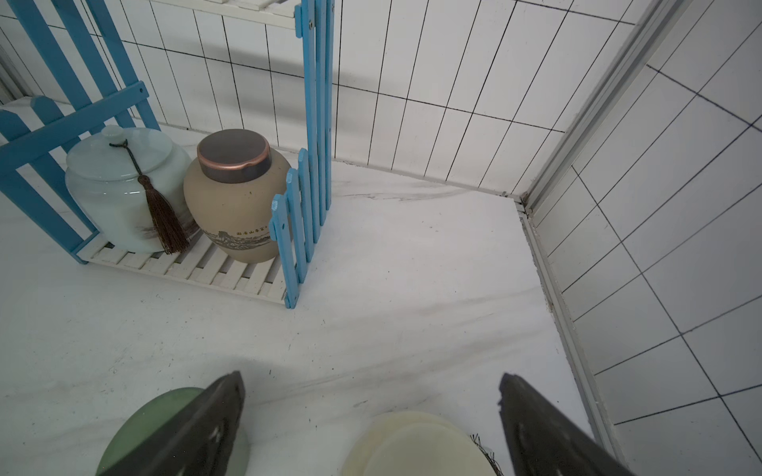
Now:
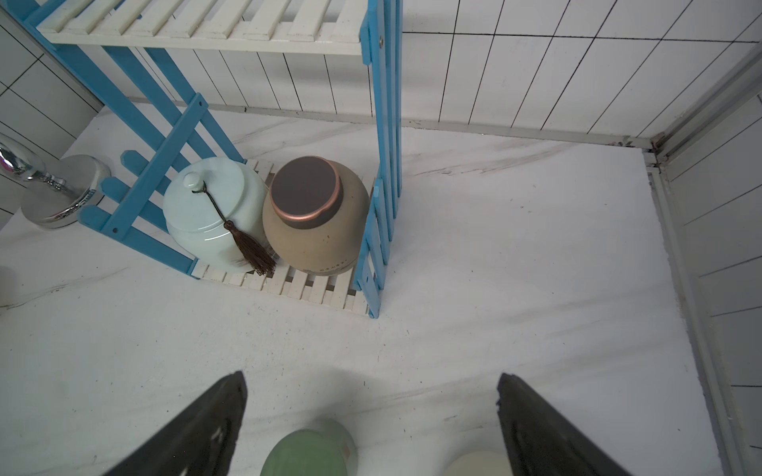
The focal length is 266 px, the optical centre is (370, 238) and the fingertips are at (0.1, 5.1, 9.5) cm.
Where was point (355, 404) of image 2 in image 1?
[255, 395]
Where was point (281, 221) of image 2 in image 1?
[205, 176]
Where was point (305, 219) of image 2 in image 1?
[230, 169]
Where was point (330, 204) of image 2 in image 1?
[256, 162]
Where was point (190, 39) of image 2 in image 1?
out of view
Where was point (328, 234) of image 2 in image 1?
[250, 191]
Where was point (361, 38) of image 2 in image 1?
[295, 14]
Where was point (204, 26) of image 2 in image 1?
out of view
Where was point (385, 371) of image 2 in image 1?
[295, 359]
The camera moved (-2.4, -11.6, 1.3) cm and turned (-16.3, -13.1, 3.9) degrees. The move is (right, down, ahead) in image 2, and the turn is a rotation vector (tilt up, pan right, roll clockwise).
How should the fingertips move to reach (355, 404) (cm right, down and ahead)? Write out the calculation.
Match in image 1: (255, 395)
Lens distortion: small
Corrected for the turn = (255, 395) rotated by (16.3, 13.1, -3.9) degrees = (337, 304)
Disparity in y = 304 - 404 = -100 px
Pixels from centre = 304 - 238 = 66 px
Depth = (focal length * move down - pixels from centre * move ahead) / disparity = (266 * (-11.6) - 66 * 1.3) / (-100) = (-3085.6 - 85.8) / (-100) = -3171.4 / (-100) = 31.7 cm
Right of the camera ~ -1.9 cm
Down from the camera ~ 18.4 cm
Offset = (right, down, depth) - fingertips = (-1.9, 18.4, 31.7) - (0.1, 5.1, 9.5) = (-2.0, 13.3, 22.2) cm
Between the fingers? no
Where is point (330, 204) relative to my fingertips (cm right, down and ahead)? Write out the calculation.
Match in image 1: (256, 162)
Lens distortion: small
Corrected for the turn = (256, 162) rotated by (16.3, 13.1, -3.9) degrees = (306, 87)
Disparity in y = 87 - 204 = -117 px
Pixels from centre = 87 - 238 = -151 px
Depth = (focal length * move down - pixels from centre * move ahead) / disparity = (266 * (-11.6) - (-151) * 1.3) / (-117) = (-3085.6 - (-196.3)) / (-117) = -2889.3 / (-117) = 24.7 cm
Right of the camera ~ -3.8 cm
Down from the camera ~ -2.9 cm
Offset = (right, down, depth) - fingertips = (-3.8, -2.9, 24.7) - (0.1, 5.1, 9.5) = (-3.9, -8.0, 15.2) cm
Between the fingers? no
